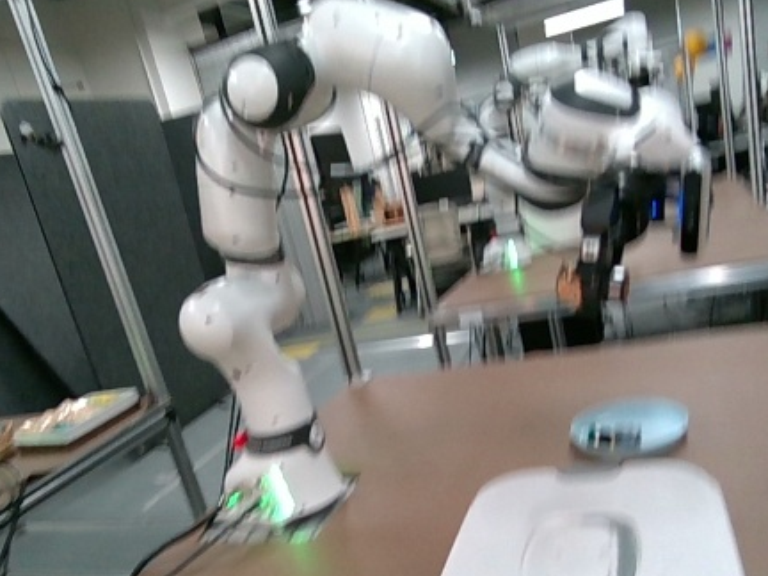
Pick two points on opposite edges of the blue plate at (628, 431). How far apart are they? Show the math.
True size ≈ 18.5 cm
Opposite edges: (569, 439), (687, 421)
Size in the image = sqrt((687 - 569)^2 + (439 - 421)^2) = 119 px
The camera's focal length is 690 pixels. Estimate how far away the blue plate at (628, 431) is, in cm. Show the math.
Depth = focal length * true size / size in the image = 690 * 18.5 / 119 = 107.3 cm
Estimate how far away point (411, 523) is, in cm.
101.9
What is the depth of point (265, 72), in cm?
84.7
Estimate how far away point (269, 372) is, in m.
1.060
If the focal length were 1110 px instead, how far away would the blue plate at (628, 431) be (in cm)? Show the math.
Depth = focal length * true size / size in the image = 1110 * 18.5 / 119 = 172.6 cm
